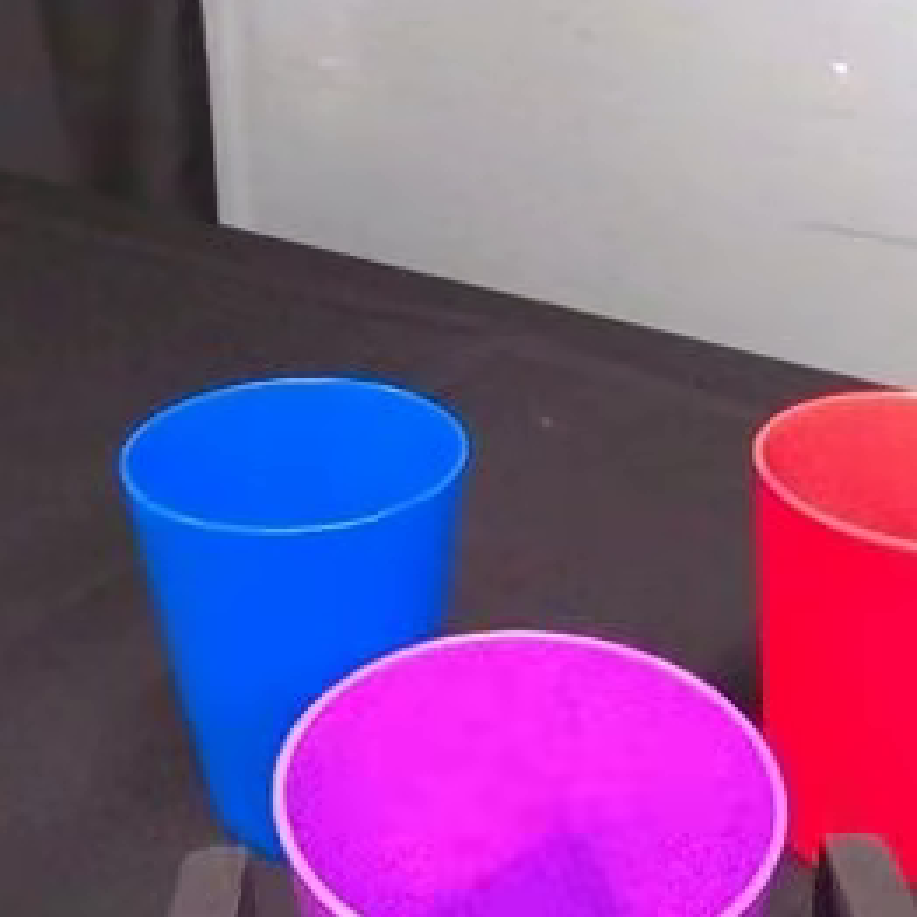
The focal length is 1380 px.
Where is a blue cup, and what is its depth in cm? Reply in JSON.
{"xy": [288, 495], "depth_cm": 29.0}
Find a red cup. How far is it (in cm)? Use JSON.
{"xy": [880, 649], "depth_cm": 23.5}
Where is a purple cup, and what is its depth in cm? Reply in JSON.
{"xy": [530, 824], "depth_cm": 21.3}
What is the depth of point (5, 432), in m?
0.447
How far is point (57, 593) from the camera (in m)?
0.362
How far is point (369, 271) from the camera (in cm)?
57.8
